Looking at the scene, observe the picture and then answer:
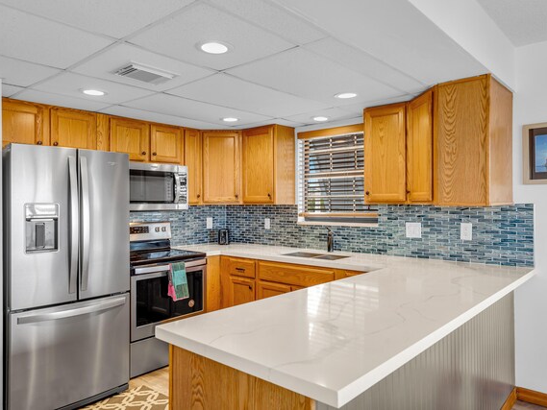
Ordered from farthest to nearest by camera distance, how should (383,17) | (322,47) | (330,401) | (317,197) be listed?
(317,197) → (322,47) → (383,17) → (330,401)

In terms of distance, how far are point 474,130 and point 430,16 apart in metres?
1.02

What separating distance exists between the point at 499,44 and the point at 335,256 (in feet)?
6.51

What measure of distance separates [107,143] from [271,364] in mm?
2895

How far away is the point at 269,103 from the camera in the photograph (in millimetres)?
3149

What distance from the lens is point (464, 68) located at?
2.31 m

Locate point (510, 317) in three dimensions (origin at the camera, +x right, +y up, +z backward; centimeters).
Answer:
(160, -76, -274)

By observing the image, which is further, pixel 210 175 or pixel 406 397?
pixel 210 175

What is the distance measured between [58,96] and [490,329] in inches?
127

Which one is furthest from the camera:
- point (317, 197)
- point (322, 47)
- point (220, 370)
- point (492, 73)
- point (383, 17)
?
point (317, 197)

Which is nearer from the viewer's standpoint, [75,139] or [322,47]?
[322,47]

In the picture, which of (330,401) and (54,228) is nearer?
(330,401)

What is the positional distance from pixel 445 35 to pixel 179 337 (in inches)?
67.0

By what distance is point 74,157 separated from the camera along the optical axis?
269 centimetres

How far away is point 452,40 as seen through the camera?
1911mm

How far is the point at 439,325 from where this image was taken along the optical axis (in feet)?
4.88

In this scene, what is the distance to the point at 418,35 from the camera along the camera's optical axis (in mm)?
1841

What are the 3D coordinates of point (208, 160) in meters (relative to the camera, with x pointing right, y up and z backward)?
(-0.68, 0.46, -4.24)

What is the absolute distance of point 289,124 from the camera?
4010 mm

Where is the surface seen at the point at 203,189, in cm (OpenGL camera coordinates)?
(-72, 16, -421)

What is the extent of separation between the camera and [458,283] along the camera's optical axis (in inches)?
88.2

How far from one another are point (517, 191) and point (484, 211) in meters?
0.25

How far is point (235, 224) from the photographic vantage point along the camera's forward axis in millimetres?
4797
